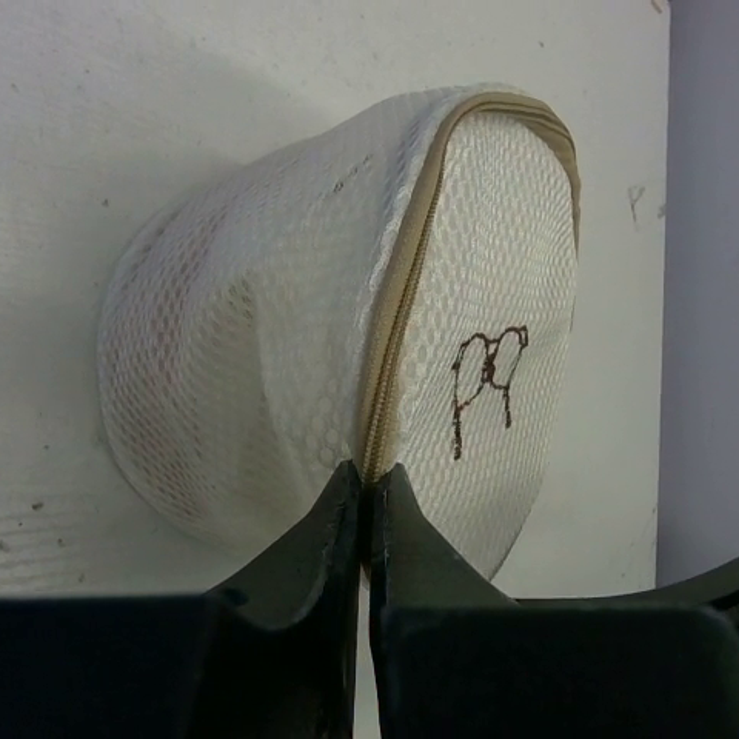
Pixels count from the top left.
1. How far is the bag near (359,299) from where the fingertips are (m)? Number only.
0.044
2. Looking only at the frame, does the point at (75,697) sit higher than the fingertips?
no
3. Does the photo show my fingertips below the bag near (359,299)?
yes
